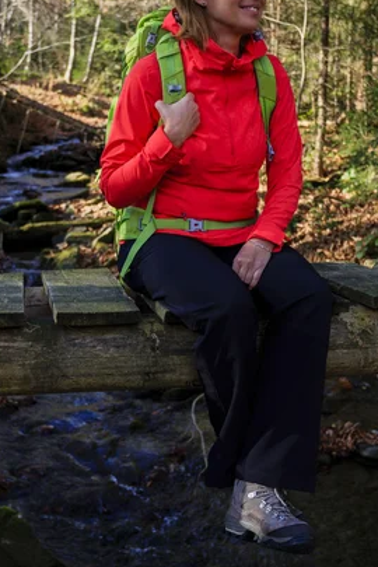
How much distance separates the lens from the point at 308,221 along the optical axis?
11963 millimetres

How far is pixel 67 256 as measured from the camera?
39.0 ft

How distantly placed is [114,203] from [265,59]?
3.21ft

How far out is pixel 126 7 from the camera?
26.7 m

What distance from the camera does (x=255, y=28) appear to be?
125 inches

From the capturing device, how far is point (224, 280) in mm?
2792

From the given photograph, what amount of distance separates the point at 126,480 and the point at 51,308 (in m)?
3.21

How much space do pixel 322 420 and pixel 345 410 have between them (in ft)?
1.40

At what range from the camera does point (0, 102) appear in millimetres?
22136

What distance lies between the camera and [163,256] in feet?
9.69

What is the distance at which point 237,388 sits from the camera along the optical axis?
8.99 feet

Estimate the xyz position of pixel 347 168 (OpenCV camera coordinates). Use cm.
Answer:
(296, -214, 1348)

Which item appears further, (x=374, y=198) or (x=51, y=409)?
(x=374, y=198)

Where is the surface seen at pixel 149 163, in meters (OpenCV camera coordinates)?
(-0.16, -0.49, 2.92)

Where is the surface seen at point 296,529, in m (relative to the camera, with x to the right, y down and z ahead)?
(0.40, 0.92, 2.69)

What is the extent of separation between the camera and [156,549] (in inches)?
195

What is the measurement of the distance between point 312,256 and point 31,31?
3061cm

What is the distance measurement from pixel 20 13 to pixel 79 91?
59.4ft

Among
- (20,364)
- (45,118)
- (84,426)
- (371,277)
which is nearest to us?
(20,364)

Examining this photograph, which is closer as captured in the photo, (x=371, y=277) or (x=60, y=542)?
(x=371, y=277)

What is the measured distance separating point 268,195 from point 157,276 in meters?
0.77

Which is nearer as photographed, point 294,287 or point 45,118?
point 294,287

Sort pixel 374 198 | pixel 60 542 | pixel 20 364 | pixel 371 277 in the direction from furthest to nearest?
pixel 374 198, pixel 60 542, pixel 371 277, pixel 20 364
